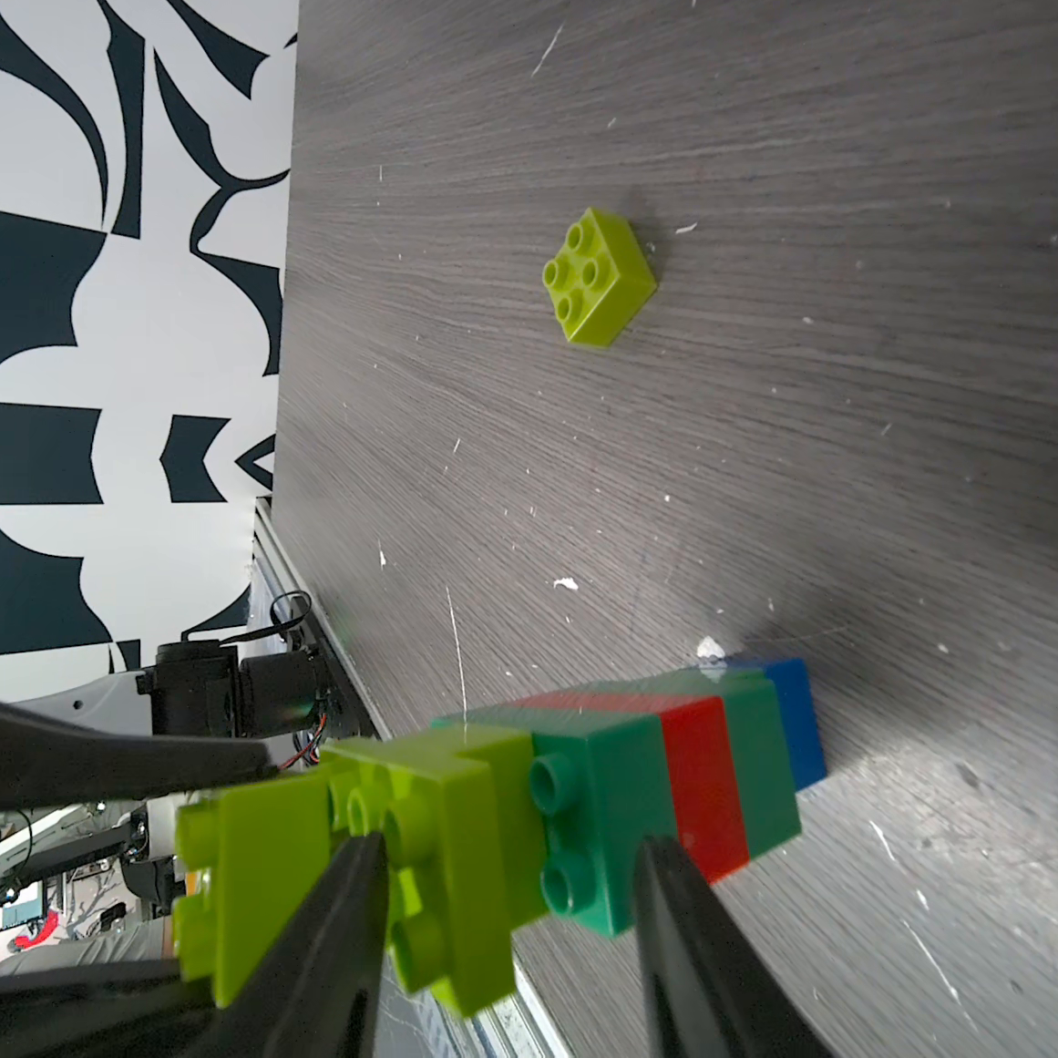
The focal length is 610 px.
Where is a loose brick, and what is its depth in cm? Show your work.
Location: (598, 277)
Edges: (560, 249), (637, 313)
Apparent span = sqrt((637 - 560)^2 + (313 - 249)^2) = 100 px
True span ≈ 3.8 cm
Distance from the camera = focal length * true span / apparent span = 610 * 3.8 / 100 = 23.2 cm
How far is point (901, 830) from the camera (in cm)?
15.6
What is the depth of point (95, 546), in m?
0.692
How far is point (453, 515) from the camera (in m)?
0.352
